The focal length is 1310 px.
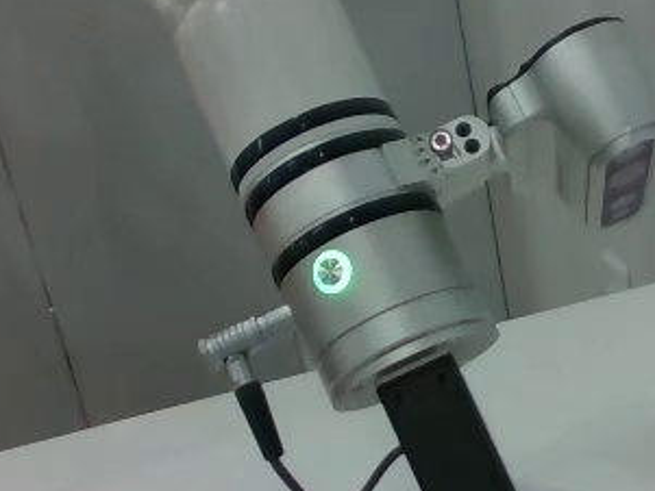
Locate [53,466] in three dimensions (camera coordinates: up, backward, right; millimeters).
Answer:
(-119, -720, -147)

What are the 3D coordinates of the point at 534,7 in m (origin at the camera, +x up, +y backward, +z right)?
(0.281, -1.559, 0.244)

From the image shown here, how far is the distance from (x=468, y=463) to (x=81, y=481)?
386 millimetres

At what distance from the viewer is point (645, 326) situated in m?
0.755

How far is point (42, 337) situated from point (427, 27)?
0.696m

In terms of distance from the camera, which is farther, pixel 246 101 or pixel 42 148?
pixel 42 148

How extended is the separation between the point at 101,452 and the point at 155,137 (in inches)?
44.14

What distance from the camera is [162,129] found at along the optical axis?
5.927 feet

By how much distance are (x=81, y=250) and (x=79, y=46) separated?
0.931 feet

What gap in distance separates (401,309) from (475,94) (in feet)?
4.968

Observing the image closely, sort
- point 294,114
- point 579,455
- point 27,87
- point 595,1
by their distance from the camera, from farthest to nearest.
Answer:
point 27,87 > point 595,1 > point 579,455 > point 294,114

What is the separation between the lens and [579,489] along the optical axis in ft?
1.973

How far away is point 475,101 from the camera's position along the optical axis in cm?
185.6

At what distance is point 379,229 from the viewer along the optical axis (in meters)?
0.369

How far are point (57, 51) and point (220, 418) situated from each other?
3.664ft

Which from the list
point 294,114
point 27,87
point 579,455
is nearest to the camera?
point 294,114

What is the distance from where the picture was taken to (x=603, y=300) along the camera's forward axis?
2.627 ft

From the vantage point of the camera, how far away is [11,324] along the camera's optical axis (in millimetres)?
1893

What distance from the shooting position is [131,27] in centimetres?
175.5

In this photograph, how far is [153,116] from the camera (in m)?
1.799

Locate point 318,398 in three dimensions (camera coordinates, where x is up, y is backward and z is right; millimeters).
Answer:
(-86, -739, -5)

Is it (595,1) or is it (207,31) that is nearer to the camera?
(207,31)

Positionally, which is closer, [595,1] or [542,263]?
[595,1]
